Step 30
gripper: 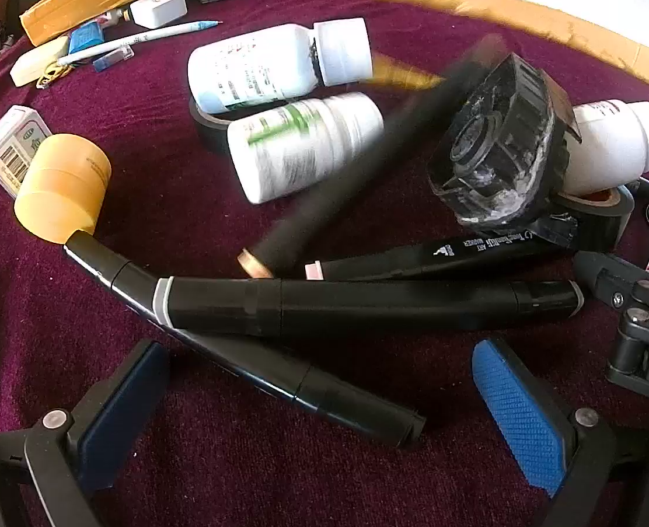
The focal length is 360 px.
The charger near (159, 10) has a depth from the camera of 9 in.
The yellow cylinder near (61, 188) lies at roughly 4 in from the camera.
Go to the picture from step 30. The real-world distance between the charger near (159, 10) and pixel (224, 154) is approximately 8 in.
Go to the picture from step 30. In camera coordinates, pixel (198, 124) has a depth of 6 in.
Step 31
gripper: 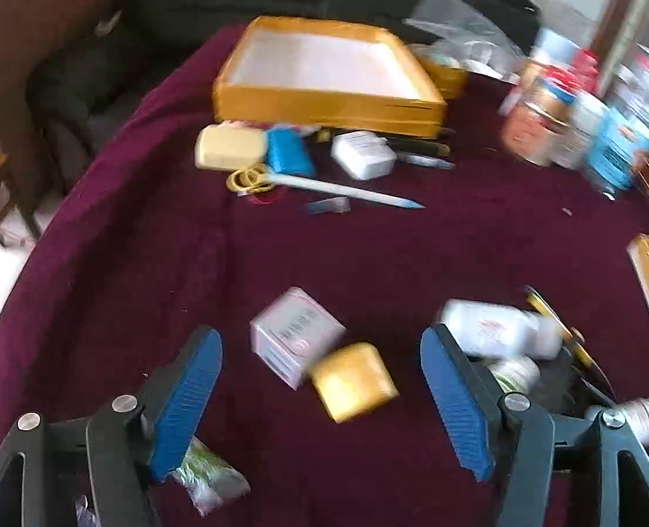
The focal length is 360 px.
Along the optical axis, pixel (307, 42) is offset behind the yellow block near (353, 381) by 13 in.
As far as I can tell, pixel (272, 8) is 44 in from the camera.
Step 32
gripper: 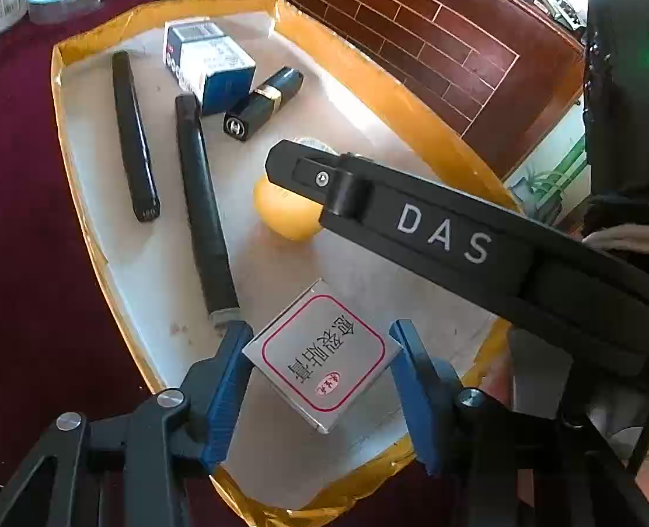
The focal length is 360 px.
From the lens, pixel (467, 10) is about 23 in away.
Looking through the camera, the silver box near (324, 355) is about 4 in away.
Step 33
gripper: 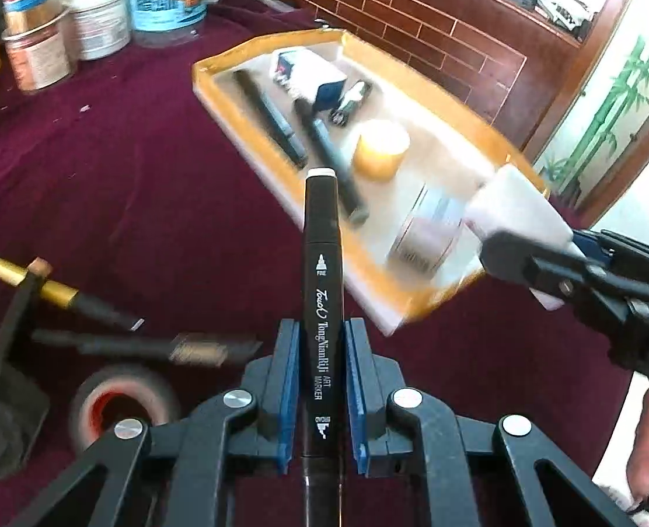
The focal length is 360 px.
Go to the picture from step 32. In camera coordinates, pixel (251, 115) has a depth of 8 in.
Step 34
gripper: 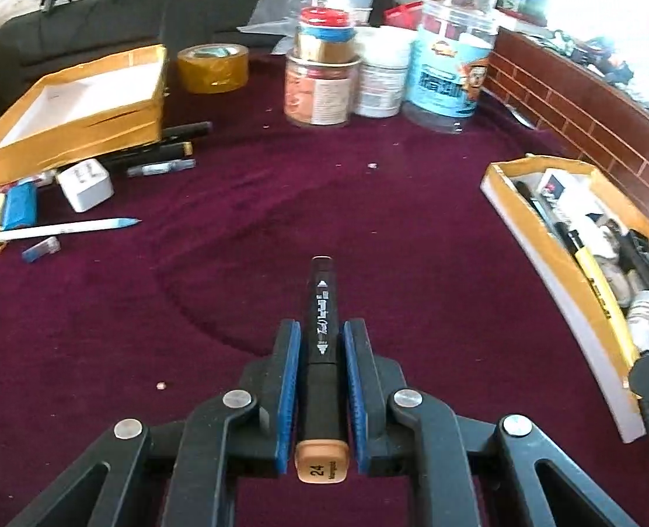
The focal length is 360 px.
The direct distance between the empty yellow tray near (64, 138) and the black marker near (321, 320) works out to 12 in.
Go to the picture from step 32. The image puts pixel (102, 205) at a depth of 6 in.
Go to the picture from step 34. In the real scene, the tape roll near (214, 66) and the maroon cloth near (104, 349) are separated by 15 in, point to point.
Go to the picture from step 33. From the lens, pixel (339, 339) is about 4 in away.
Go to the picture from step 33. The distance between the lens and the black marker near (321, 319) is 5 in.
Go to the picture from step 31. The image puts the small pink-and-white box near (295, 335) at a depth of 7 in.
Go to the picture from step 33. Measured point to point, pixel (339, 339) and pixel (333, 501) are 2 in apart.
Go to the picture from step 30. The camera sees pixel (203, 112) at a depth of 6 in.
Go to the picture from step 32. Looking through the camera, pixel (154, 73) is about 8 in away.
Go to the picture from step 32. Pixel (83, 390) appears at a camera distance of 5 in.
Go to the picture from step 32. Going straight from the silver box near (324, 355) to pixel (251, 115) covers 6 in.
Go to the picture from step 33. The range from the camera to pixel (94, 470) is 2 in.
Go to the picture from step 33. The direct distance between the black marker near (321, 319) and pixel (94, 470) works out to 3 in.
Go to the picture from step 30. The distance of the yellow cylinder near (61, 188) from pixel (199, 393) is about 4 in.
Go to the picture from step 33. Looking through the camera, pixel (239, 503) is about 6 in away.
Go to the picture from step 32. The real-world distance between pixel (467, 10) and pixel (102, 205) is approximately 31 in.
